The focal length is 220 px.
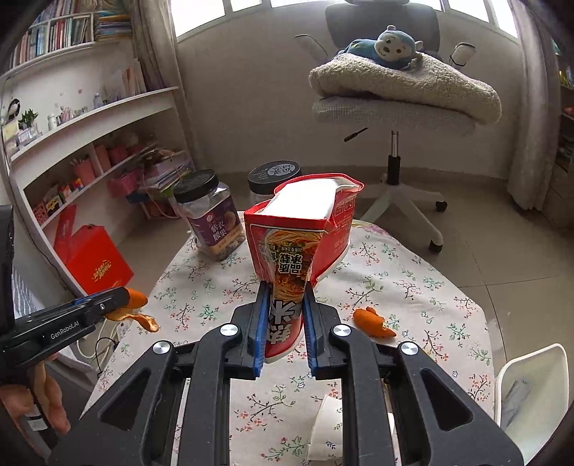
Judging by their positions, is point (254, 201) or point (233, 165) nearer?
point (254, 201)

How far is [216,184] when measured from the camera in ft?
1.278

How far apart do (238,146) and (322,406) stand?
132.3 cm

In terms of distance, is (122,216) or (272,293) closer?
(272,293)

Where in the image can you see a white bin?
[533, 392]

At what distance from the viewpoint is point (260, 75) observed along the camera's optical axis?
0.949m

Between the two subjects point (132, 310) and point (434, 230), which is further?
point (434, 230)

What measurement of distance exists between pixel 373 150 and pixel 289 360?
3.768 feet

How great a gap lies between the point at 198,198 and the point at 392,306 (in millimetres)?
369

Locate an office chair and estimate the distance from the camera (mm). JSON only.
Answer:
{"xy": [394, 107], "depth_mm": 434}

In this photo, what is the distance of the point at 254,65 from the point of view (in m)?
0.915

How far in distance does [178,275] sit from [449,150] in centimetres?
138.9

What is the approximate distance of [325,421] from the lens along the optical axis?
0.153 metres

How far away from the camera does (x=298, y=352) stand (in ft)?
0.893

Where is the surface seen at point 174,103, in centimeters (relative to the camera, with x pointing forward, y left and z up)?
(100.8, 65.9, 76.8)

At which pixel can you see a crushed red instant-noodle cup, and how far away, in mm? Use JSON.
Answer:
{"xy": [297, 236], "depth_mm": 92}

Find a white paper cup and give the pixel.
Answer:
(328, 430)

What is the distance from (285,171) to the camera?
361 millimetres

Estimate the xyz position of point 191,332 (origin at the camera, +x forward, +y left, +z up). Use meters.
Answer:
(0.316, 0.157, -0.163)

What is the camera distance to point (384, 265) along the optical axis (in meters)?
0.369

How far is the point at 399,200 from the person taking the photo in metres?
0.773
